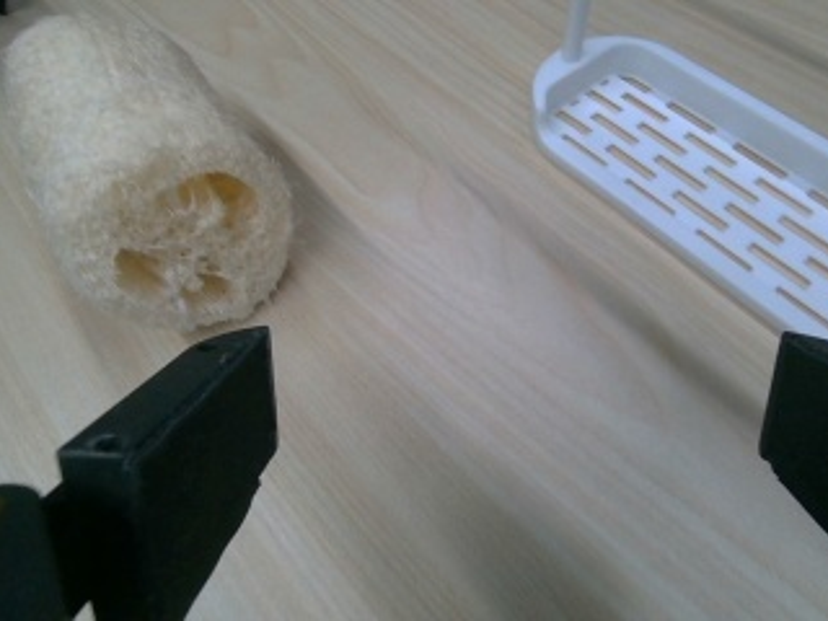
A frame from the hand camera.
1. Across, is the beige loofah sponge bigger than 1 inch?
yes
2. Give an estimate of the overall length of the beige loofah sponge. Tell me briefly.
Approximately 4.0 inches.
